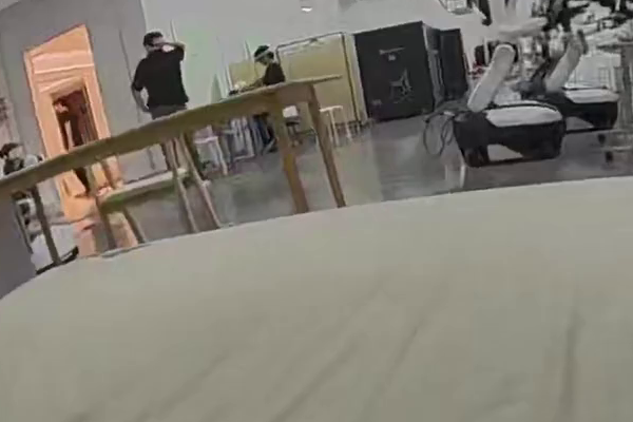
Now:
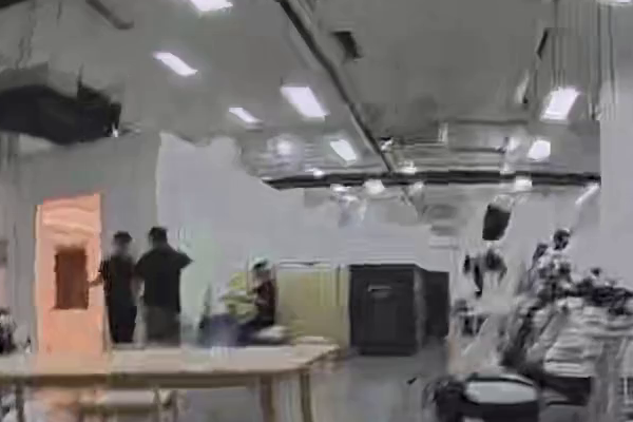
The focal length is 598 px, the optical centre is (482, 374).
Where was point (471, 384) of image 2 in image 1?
[489, 112]
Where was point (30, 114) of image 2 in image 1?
out of view
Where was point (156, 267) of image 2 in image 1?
[155, 68]
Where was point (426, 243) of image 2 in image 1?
[432, 5]
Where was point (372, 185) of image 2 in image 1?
out of view
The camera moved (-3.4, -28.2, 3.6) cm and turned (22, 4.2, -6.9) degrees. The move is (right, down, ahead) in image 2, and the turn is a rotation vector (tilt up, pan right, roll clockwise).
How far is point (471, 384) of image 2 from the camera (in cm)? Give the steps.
Match in image 1: (489, 112)
Lens distortion: too large to triangulate
Depth by eye: about 389.1 cm
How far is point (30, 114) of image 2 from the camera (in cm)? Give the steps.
Match in image 1: out of view, so can't triangulate
Depth by eye: about 500.3 cm
